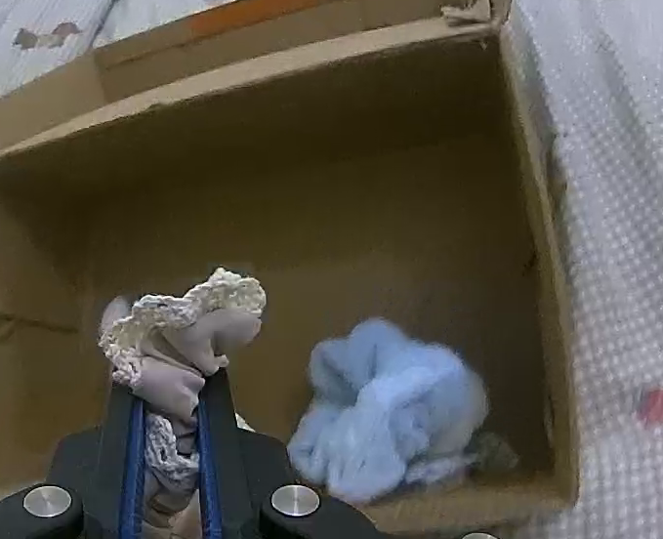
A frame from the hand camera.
**Question:** Looking at this photo, would you say the spot at pixel (x=6, y=275) is nearer to the camera than the spot at pixel (x=9, y=12)? Yes or no?
**Answer:** Yes.

**Question:** Depth reading at the spot at pixel (x=209, y=176) (cm)? Digits only.
**Answer:** 34.4

**Question:** Roughly how far is the spot at pixel (x=199, y=48) from the spot at pixel (x=9, y=12) in the actual scene (cm)? Digits only.
**Answer:** 37.6

**Question:** Need to know if the spot at pixel (x=199, y=48) is further from the camera than the spot at pixel (x=337, y=348). Yes or no?
**Answer:** Yes.

